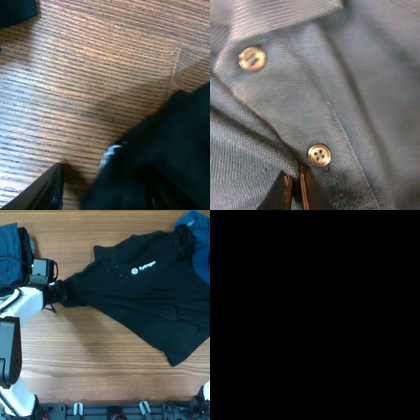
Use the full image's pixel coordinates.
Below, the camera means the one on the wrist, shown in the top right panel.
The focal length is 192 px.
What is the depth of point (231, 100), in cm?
10.4
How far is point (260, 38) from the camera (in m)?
0.109
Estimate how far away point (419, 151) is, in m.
0.117
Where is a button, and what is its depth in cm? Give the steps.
Location: (319, 154)
Edges: (307, 155), (330, 155)
Span in the image = 330 − 307 = 23 px
Actual span ≈ 1.2 cm
Depth = focal length × actual span / span in the image = 192 × 1.2 / 23 = 10.0 cm
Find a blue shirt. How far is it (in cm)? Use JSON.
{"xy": [289, 99], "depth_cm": 10.6}
